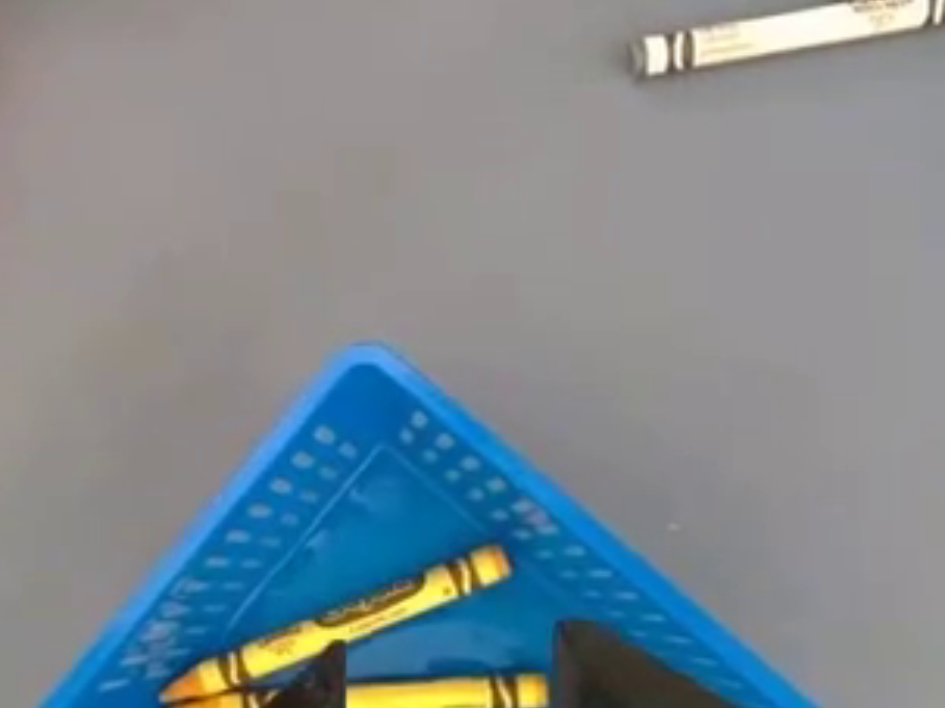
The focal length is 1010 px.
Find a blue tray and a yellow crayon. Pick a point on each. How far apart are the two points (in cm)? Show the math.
Blue tray: pixel (378, 484), depth ≈ 25.1 cm
Yellow crayon: pixel (456, 578), depth ≈ 24.2 cm
Offset in the image plane ≈ 2.9 cm
Depth offset = 25.1 - 24.2 = 0.9 cm
Straight-line distance = √(offset in the image plane² + depth offset²) = √(2.9² + 0.9²) = 3.0 cm
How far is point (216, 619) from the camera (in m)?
0.243
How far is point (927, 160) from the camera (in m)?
0.242
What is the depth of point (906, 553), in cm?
24.6
